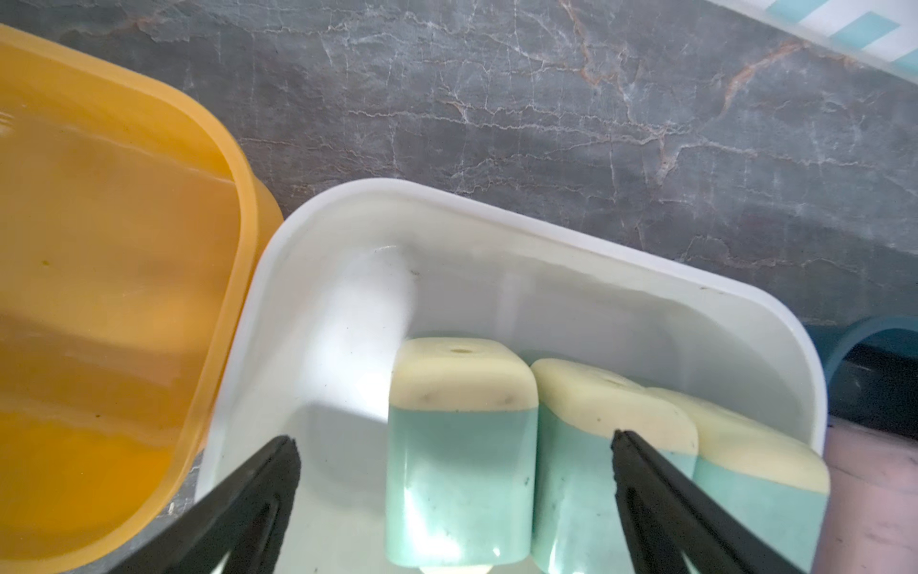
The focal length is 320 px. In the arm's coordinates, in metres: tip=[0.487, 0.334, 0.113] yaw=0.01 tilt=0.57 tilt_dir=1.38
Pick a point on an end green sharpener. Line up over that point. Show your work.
End green sharpener: at (461, 467)
Where the gripper would land: (449, 444)
Error right in the image ≈ 0.005 m
Error up in the image ≈ -0.008 m
Image right, in the arm's axes = (cos(yaw), sin(yaw)) = (cos(0.01), sin(0.01)) = (1.000, 0.010)
Image up, in the arm's axes = (-sin(yaw), cos(yaw)) = (-0.010, 1.000)
Move = error right × image right + error up × image up = 0.005 × (1.000, 0.010) + (-0.008) × (-0.010, 1.000) = (0.005, -0.008) m
Target = tip + move = (0.487, 0.334) + (0.005, -0.008) = (0.492, 0.326) m
Length of the move = √(0.005² + (-0.008)²) = 0.009 m
Lined up already (within 0.02 m)? 0.009 < 0.02, so yes
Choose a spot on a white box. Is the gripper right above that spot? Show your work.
White box: at (447, 198)
Where the gripper would land: (449, 444)
Error right in the image ≈ 0.000 m
Error up in the image ≈ 0.083 m
Image right, in the arm's axes = (cos(yaw), sin(yaw)) = (cos(0.01), sin(0.01)) = (1.000, 0.010)
Image up, in the arm's axes = (-sin(yaw), cos(yaw)) = (-0.010, 1.000)
Move = error right × image right + error up × image up = 0.000 × (1.000, 0.010) + 0.083 × (-0.010, 1.000) = (-0.001, 0.083) m
Target = tip + move = (0.487, 0.334) + (-0.001, 0.083) = (0.486, 0.417) m
Length of the move = √((-0.001)² + 0.083²) = 0.083 m
Lined up (within 0.02 m)? 0.083 ≥ 0.02, so no
